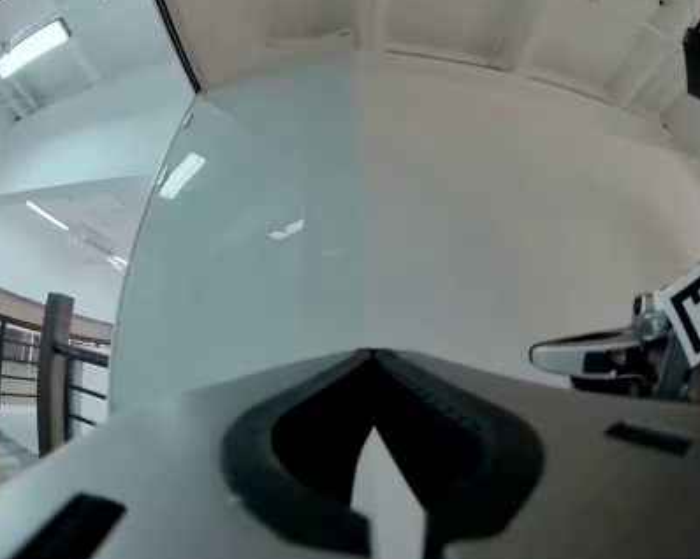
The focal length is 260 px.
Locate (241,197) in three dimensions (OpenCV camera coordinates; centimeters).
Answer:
(-36.2, -25.8, 81.6)

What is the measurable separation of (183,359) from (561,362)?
86.8 cm

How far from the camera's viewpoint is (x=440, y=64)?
72.03 inches

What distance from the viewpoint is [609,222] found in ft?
3.88

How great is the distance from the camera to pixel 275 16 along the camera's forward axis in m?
1.63

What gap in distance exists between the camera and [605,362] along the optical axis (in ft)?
0.58

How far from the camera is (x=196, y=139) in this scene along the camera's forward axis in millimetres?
958

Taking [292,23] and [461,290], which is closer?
[461,290]

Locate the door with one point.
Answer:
(342, 227)

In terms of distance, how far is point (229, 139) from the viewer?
2.938 feet

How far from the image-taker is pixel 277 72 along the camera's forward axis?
2.995ft

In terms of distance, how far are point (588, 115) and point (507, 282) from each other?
2.42m

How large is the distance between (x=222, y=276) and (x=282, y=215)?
0.850ft

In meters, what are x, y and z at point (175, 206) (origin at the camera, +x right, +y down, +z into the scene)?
(-0.656, -0.242, 0.872)

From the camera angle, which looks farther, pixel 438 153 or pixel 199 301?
pixel 438 153

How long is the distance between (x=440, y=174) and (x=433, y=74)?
4.389 feet

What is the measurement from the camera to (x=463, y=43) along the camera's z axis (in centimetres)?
173.5

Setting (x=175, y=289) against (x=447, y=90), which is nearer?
(x=175, y=289)
